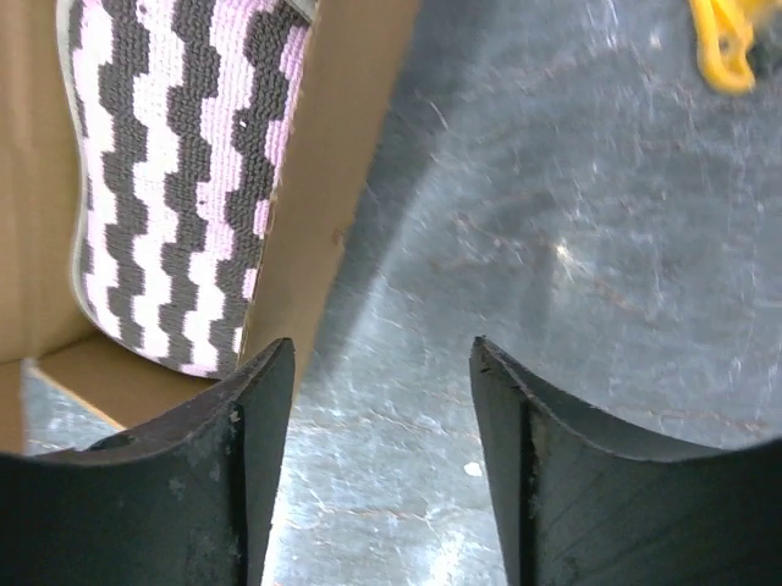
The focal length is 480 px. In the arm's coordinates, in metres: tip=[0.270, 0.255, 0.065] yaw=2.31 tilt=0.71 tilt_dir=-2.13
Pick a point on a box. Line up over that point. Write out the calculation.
Box: pixel (31, 298)
Going straight down, the gripper lands at: (410, 311)
Error right in the image ≈ -0.133 m
Error up in the image ≈ 0.012 m
Image right, in the arm's axes = (cos(yaw), sin(yaw)) = (cos(2.31), sin(2.31)) = (-0.674, 0.739)
Image up, in the arm's axes = (-sin(yaw), cos(yaw)) = (-0.739, -0.674)
Move = error right × image right + error up × image up = -0.133 × (-0.674, 0.739) + 0.012 × (-0.739, -0.674) = (0.081, -0.106) m
New position = tip + move = (0.270, 0.255) + (0.081, -0.106) = (0.351, 0.149) m
Length of the move = √(0.081² + (-0.106)²) = 0.133 m
Lined up already (within 0.02 m)? 0.133 ≥ 0.02, so no
